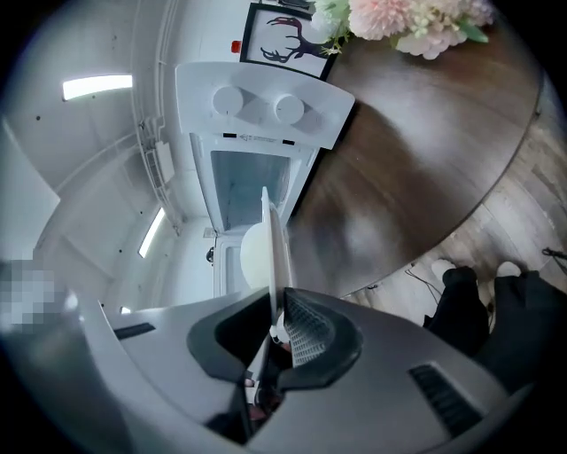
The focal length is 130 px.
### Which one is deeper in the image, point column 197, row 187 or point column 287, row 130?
point column 197, row 187

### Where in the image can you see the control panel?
column 257, row 111

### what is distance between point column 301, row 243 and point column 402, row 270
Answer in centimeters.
26.6 cm

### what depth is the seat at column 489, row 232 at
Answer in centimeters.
I'd need a view that shows the seat, and this one doesn't.

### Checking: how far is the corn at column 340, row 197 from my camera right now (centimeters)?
I can't find the corn in this picture.

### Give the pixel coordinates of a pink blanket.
I don't see a pink blanket.

